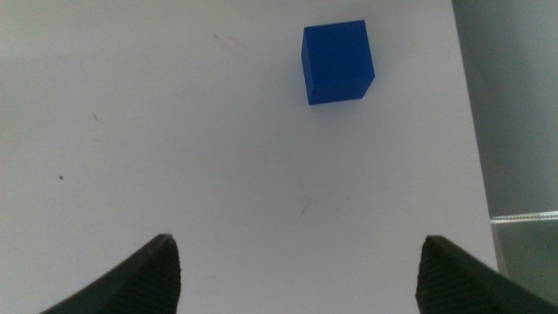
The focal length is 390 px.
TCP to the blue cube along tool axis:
219mm
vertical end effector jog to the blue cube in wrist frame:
up 29mm
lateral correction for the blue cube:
right
